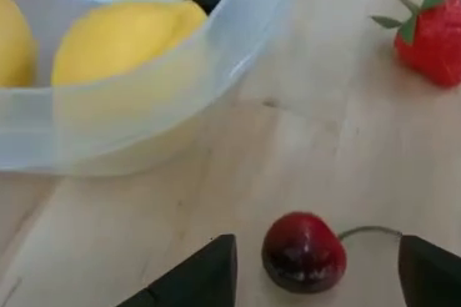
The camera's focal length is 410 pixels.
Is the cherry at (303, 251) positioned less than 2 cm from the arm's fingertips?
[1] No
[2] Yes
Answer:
2
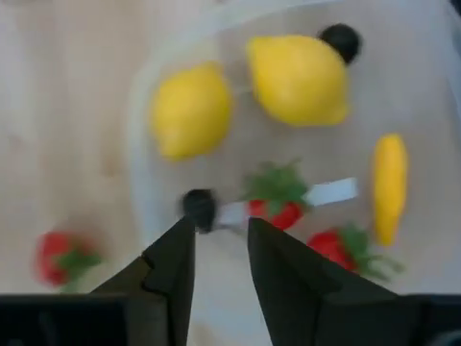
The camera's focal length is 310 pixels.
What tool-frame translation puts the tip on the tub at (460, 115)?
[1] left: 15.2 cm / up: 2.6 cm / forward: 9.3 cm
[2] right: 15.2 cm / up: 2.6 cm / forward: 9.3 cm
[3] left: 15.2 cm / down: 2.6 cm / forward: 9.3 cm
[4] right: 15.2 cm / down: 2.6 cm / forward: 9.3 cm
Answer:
2
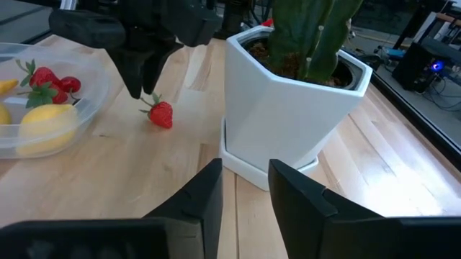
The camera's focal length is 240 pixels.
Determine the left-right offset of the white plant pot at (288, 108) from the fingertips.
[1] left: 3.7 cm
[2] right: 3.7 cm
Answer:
2
